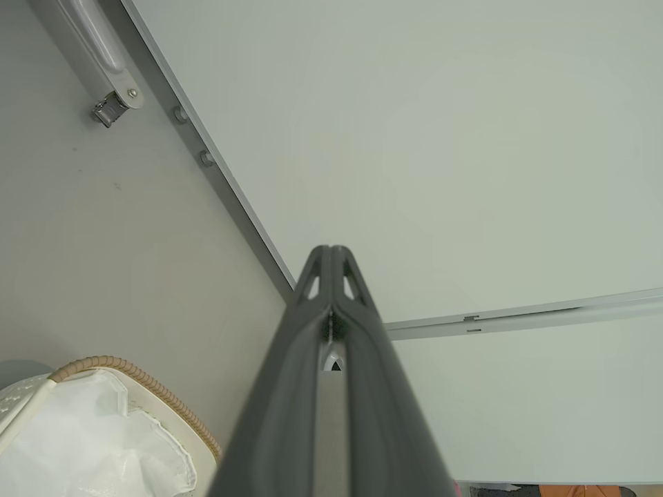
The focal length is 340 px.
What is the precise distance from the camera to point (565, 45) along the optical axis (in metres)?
0.442

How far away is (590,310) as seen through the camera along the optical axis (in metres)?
0.734

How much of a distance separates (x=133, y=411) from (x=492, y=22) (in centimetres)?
65.7

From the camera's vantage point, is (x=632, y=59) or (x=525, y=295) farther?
(x=525, y=295)

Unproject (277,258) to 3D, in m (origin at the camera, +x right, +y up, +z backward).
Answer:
(-0.125, -0.023, -0.802)

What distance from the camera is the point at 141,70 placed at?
0.594m

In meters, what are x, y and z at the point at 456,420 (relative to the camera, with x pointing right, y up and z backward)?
(0.398, -0.549, -1.100)

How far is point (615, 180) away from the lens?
21.41 inches

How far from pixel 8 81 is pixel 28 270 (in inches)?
9.49

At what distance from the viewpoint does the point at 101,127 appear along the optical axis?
0.504 m

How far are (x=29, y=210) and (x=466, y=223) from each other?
2.242 feet

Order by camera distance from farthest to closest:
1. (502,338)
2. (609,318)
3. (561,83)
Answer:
(502,338) > (609,318) > (561,83)

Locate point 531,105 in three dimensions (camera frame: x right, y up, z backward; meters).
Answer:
(0.297, 0.213, -0.500)

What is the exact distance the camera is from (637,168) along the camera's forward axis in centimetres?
52.3

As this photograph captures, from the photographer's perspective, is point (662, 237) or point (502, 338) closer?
point (662, 237)

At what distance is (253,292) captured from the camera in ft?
2.587

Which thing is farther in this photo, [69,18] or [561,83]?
[561,83]

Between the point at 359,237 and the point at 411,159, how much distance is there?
20.2 centimetres

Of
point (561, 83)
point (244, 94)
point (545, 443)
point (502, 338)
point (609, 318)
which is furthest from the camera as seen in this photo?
point (545, 443)

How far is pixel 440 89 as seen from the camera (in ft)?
1.687

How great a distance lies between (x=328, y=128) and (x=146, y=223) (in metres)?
0.346

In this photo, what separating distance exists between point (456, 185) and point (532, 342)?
47.6 cm

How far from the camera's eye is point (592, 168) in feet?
1.771
